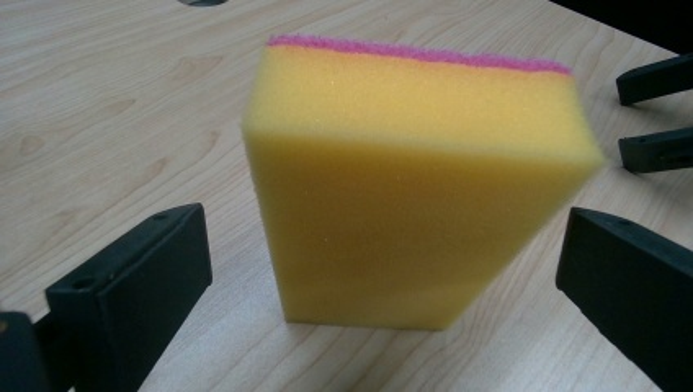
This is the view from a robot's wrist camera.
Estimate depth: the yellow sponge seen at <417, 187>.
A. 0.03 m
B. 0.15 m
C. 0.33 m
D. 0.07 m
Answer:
D
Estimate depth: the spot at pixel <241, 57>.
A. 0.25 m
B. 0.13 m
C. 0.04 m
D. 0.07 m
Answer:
A
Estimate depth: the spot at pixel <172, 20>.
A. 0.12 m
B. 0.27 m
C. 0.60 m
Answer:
B
